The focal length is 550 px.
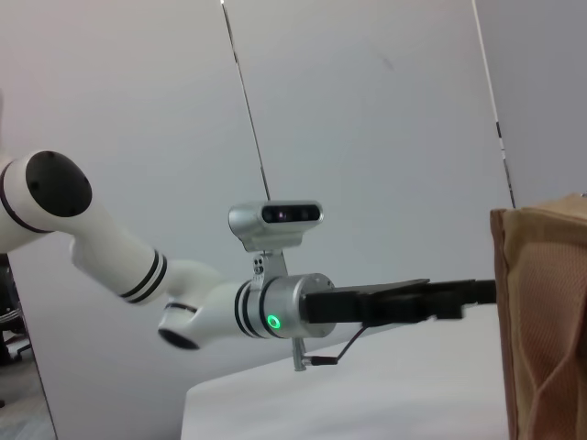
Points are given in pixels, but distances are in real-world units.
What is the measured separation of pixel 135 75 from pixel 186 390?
493 millimetres

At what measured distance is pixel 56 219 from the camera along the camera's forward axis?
0.501m

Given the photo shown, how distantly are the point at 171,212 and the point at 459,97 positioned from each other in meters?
0.504

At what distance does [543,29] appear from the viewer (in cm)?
79.9

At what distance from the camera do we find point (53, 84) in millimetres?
830

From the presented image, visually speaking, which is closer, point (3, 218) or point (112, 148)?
point (3, 218)

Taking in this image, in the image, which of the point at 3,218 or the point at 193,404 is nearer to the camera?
the point at 3,218

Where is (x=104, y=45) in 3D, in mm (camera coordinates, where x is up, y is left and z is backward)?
(264, 293, -839)

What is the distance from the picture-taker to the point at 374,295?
0.481 meters

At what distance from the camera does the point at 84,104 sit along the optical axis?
32.98 inches

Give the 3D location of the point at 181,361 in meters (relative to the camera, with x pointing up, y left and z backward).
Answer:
(-0.220, 0.186, -0.874)

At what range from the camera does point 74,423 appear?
2.803ft

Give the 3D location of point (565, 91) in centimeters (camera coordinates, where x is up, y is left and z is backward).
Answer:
(18.2, -37.0, -78.1)

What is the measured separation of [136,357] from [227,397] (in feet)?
0.586

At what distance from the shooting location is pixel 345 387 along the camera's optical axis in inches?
28.16

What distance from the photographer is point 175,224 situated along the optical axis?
863 millimetres

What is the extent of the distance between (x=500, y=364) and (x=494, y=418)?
0.453 feet

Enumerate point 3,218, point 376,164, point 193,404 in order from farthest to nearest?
point 376,164 → point 193,404 → point 3,218

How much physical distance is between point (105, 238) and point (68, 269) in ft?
1.148

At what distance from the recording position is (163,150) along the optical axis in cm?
85.6

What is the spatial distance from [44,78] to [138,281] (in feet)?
1.422

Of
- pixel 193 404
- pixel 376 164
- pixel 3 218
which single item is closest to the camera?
pixel 3 218

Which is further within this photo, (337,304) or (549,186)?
(549,186)
